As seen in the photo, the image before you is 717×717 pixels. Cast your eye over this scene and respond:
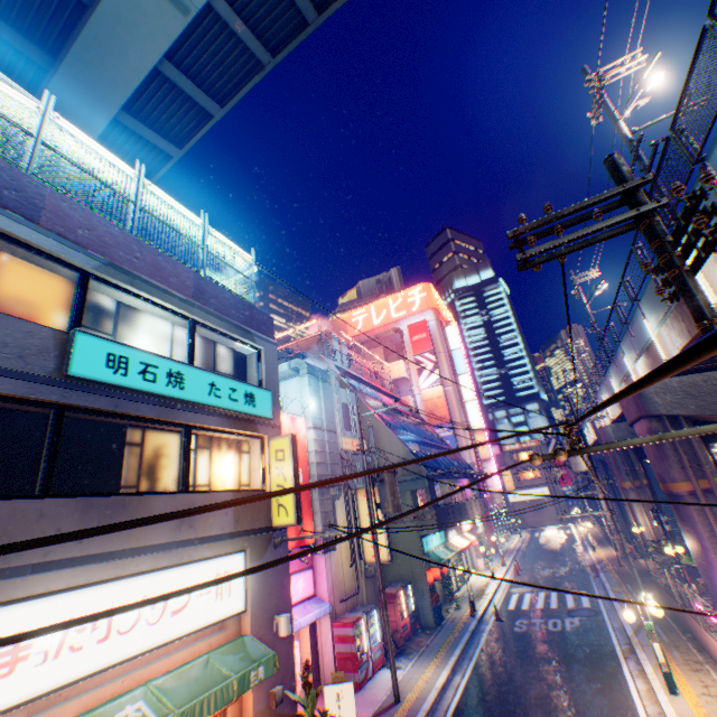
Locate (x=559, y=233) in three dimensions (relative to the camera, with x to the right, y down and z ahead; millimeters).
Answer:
(2844, -1767, 5070)

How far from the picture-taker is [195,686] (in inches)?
266

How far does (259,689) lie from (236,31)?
72.6 ft

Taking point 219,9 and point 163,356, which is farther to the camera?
point 219,9

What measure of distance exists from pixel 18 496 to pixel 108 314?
4.23 metres

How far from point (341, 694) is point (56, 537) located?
11.6 meters

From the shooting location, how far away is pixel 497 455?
6156cm

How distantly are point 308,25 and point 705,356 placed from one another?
20238mm

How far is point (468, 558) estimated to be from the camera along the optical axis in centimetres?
3014

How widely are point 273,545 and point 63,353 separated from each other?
695cm

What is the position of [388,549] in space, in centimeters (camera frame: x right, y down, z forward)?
(136, 872, 1638)

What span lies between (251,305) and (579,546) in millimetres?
38685

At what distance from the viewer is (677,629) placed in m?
13.8

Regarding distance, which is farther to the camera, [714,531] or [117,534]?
[714,531]

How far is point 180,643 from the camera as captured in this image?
756cm

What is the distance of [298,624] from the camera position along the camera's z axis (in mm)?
12211

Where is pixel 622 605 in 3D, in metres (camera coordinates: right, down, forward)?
(12.52, 11.72, 17.02)

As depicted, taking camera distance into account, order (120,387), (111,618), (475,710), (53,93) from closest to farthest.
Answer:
(111,618) < (120,387) < (475,710) < (53,93)

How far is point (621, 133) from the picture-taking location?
12555mm

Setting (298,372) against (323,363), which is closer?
(298,372)

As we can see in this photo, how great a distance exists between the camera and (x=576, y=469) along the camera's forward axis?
57.8 ft

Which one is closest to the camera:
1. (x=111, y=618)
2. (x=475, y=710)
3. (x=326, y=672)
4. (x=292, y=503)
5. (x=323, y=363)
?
(x=111, y=618)

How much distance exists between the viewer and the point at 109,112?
1552 centimetres
